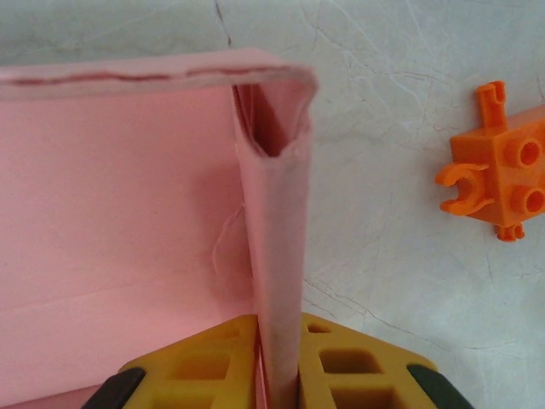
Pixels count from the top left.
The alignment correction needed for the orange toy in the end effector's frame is 0.071 m right and 0.036 m up.
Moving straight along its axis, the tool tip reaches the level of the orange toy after 0.033 m.
